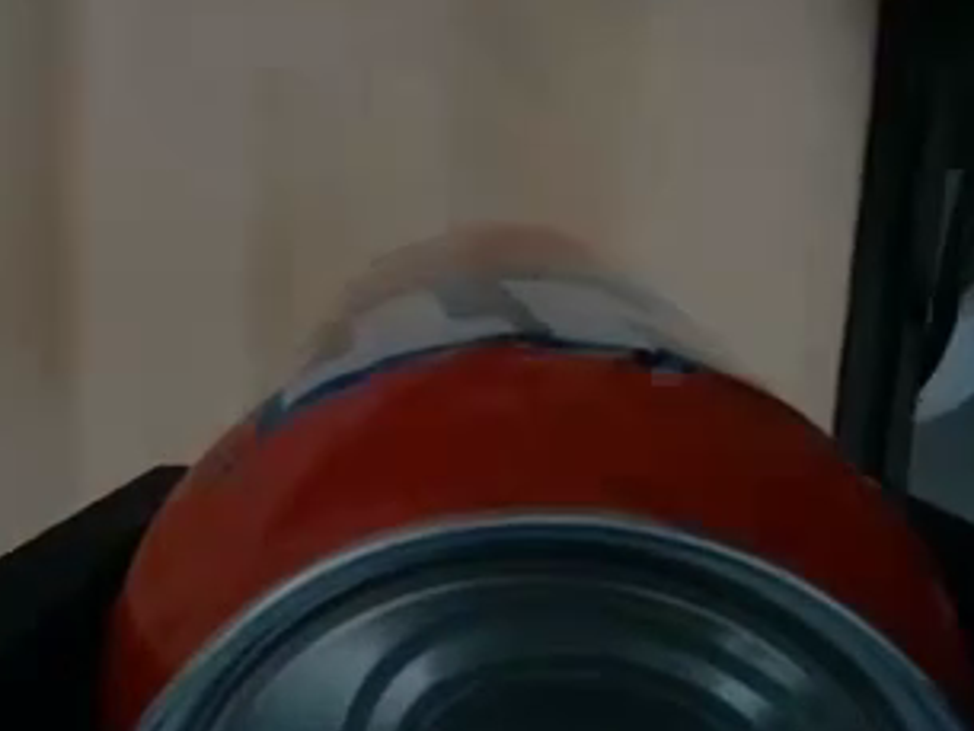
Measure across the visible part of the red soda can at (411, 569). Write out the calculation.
True size ≈ 5.5 cm
Opposite edges: (132, 569), (930, 569)
Size in the image = 930 − 132 = 798 px
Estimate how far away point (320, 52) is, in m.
0.246
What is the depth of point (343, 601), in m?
0.062
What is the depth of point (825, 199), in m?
0.249
